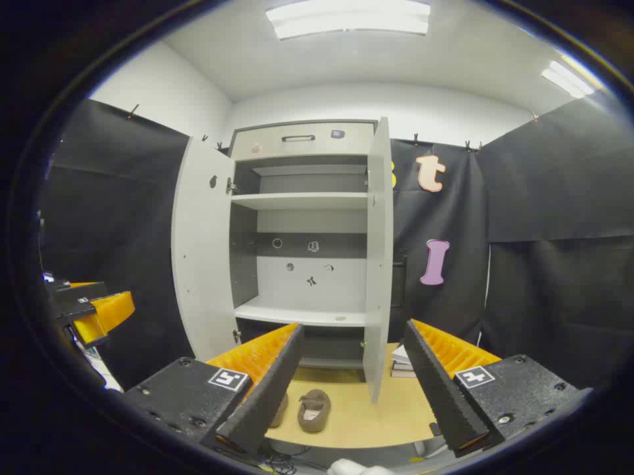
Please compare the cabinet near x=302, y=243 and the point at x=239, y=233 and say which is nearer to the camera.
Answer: the point at x=239, y=233
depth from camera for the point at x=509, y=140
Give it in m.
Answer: 0.671 m
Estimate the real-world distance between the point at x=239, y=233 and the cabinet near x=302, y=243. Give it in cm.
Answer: 29.2 cm
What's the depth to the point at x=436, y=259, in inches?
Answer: 41.2 in
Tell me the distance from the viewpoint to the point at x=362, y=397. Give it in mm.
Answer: 520 mm
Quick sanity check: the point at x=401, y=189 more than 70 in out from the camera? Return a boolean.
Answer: false
